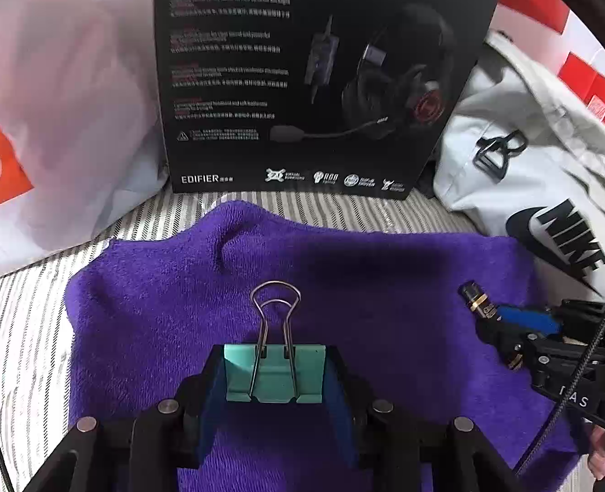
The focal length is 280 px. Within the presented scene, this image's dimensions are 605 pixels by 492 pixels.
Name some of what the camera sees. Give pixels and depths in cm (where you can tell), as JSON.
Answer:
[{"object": "purple towel", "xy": [370, 294], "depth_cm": 17.3}, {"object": "white Miniso bag", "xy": [28, 116]}, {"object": "black headset box", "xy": [306, 79], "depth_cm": 15.2}, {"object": "teal binder clip", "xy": [272, 373], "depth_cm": 10.4}, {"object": "striped bed cover", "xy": [6, 339]}]

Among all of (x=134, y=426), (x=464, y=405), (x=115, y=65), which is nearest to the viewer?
(x=134, y=426)

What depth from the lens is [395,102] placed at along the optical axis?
0.171 meters

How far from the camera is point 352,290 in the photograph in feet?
0.561

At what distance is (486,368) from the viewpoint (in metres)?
0.157

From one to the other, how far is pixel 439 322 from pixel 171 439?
175mm

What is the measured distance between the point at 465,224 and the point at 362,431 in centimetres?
26.1

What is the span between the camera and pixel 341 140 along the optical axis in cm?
19.4

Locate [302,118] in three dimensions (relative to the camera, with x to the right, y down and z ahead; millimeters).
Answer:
(1, -86, 175)

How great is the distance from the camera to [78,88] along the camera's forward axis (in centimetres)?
8.7

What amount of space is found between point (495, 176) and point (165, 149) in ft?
0.894

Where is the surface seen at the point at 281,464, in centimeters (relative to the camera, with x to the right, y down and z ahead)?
(-0.8, 10.4, 10.4)

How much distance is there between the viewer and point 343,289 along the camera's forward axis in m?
0.169

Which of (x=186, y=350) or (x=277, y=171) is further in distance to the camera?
(x=277, y=171)

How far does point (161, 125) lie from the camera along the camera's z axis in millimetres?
169

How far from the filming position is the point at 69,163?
106 mm

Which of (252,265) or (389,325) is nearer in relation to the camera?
(252,265)

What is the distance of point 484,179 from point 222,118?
0.220 m
